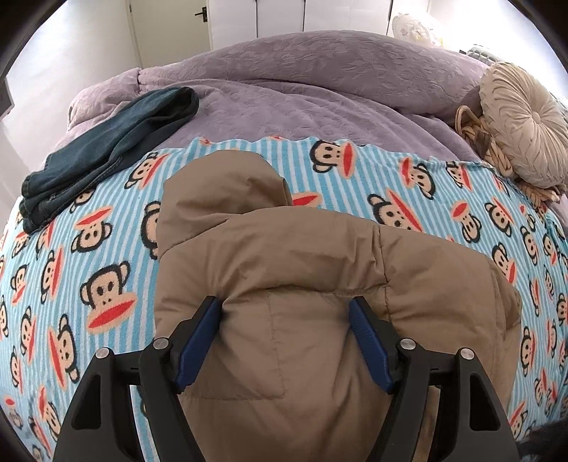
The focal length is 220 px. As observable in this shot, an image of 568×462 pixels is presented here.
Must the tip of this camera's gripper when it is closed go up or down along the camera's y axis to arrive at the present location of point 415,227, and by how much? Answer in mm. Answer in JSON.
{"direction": "up", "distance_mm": 54}

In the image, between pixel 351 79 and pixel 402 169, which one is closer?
pixel 402 169

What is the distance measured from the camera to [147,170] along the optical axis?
27.4 cm

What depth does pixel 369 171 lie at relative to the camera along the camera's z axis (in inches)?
11.57

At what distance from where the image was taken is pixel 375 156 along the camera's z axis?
32.0 centimetres

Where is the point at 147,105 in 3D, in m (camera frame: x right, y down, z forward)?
(-0.289, -0.285, 0.323)

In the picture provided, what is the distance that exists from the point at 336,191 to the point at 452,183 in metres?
0.254

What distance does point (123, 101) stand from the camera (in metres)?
0.421

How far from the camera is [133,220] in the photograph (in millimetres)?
226

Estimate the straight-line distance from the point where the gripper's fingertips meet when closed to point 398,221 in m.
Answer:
0.205

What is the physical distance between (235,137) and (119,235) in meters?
0.233

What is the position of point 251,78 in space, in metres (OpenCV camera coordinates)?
(-0.089, -0.425, 0.449)

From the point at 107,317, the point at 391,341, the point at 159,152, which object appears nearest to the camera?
the point at 391,341

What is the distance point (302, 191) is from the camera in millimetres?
268

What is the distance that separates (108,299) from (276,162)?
27.4 centimetres

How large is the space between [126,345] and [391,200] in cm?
36.1

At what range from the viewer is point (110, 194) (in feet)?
0.822

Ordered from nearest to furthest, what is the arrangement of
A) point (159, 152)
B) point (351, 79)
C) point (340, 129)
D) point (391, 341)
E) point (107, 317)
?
1. point (391, 341)
2. point (107, 317)
3. point (159, 152)
4. point (340, 129)
5. point (351, 79)

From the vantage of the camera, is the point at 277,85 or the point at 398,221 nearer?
the point at 398,221

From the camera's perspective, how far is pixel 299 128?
348 millimetres

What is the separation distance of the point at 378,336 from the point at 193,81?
0.650m

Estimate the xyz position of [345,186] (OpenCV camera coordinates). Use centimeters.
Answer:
(8.0, -7.4, 27.9)

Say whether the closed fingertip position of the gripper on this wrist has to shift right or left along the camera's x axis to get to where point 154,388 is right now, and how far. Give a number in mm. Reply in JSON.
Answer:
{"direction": "left", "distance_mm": 40}

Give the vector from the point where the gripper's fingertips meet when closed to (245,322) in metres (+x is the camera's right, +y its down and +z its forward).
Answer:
(-0.022, 0.009, -0.018)

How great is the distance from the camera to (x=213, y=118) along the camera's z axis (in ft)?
1.182

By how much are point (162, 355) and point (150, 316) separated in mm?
136

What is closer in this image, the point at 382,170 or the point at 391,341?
the point at 391,341
